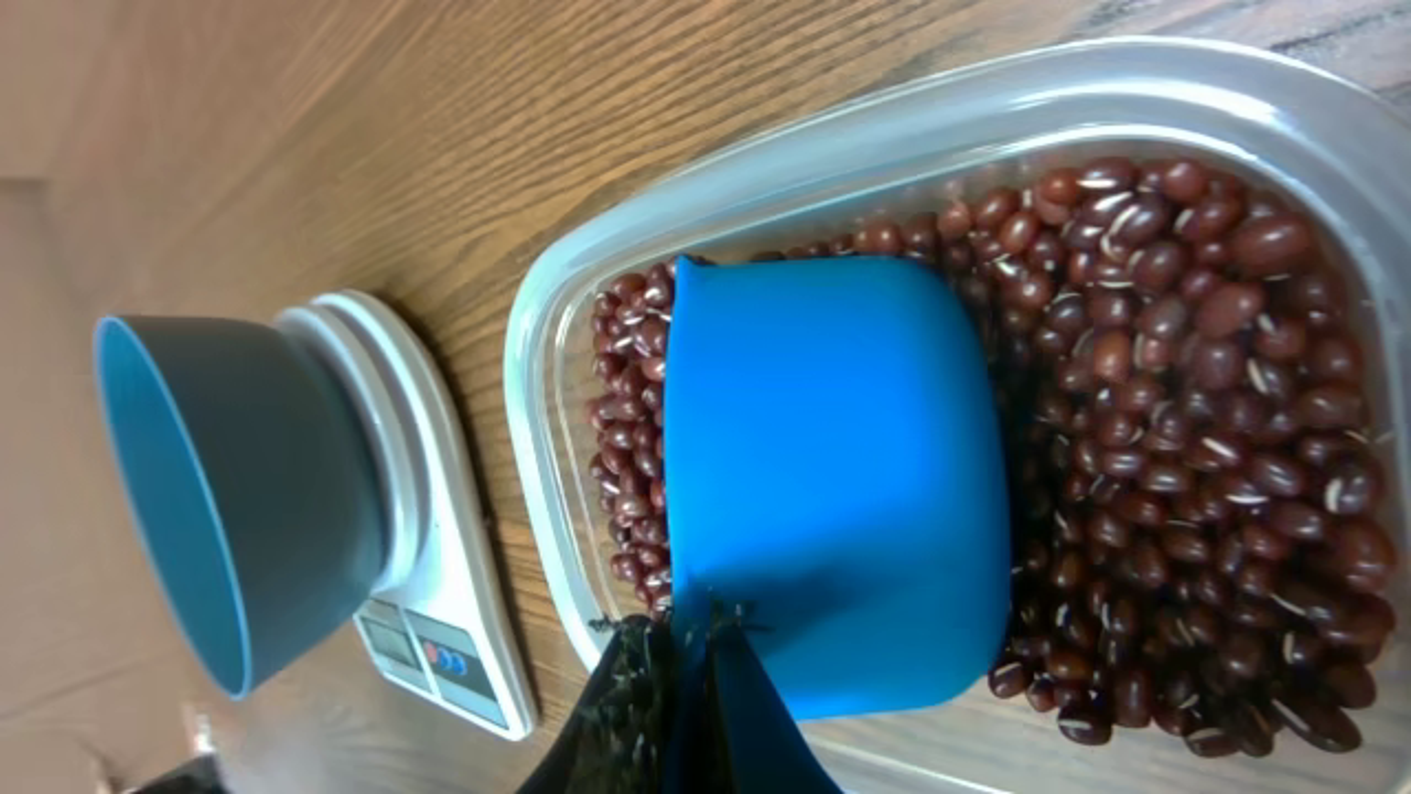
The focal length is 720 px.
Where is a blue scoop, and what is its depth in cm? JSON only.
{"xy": [841, 508], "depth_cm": 10.1}
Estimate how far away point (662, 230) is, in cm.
12.6
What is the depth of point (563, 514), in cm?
16.8
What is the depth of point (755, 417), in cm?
10.6
